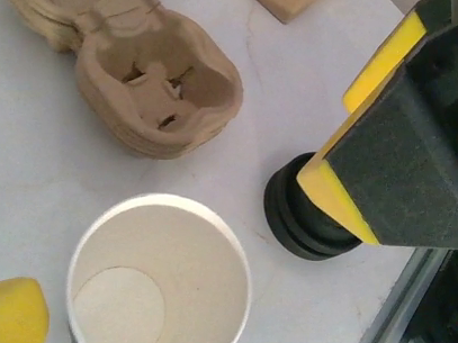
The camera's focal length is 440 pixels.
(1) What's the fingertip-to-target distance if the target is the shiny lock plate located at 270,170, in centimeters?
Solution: no shiny lock plate visible
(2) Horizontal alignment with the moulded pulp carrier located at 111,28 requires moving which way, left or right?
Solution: left
